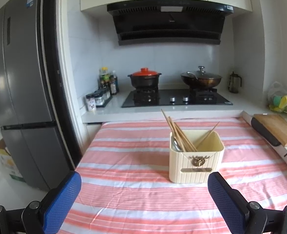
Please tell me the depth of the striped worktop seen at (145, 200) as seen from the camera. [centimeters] 38.4
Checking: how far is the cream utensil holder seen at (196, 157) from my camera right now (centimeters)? 38.3
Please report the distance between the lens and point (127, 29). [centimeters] 106.1
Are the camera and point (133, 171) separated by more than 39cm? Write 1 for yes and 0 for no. 1
